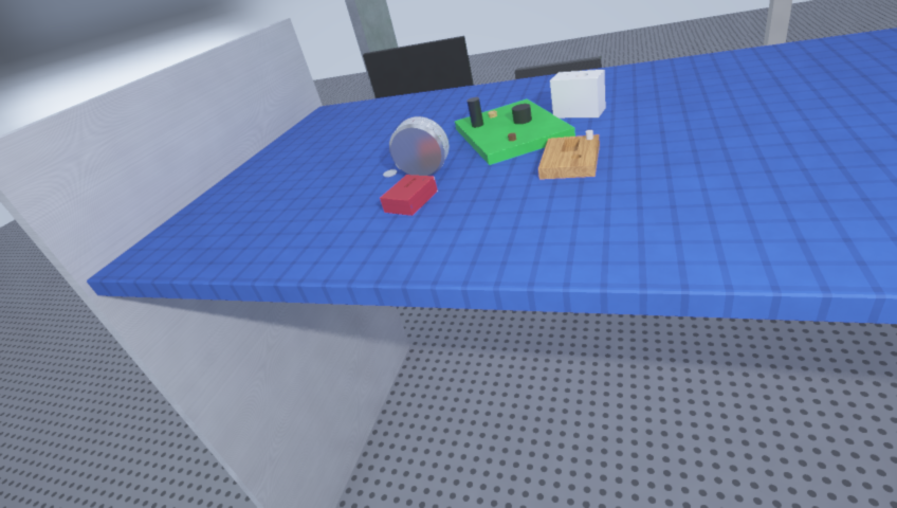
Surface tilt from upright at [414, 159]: 0°
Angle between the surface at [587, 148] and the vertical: 90°
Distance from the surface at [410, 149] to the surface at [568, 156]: 224 mm
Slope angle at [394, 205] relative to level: 90°
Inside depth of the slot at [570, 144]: 13 mm
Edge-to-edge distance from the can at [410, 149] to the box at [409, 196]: 31 mm
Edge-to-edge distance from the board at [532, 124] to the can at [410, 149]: 50 mm
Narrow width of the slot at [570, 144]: 22 mm
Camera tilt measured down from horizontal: 34°
